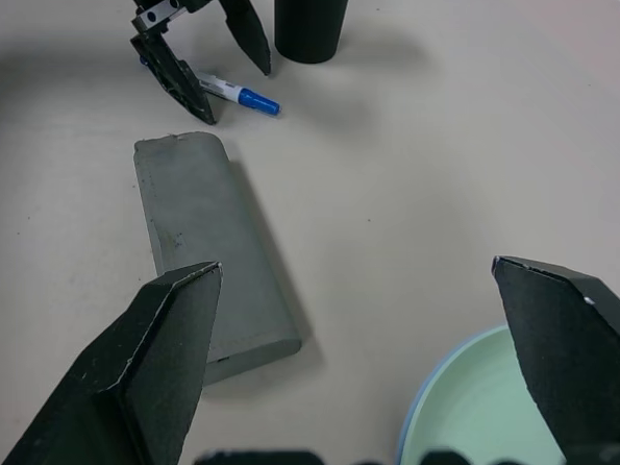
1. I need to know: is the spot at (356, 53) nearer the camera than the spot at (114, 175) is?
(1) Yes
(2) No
(2)
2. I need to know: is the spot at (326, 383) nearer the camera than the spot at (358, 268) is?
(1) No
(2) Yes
(2)
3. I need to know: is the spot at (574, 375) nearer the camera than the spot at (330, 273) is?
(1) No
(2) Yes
(2)
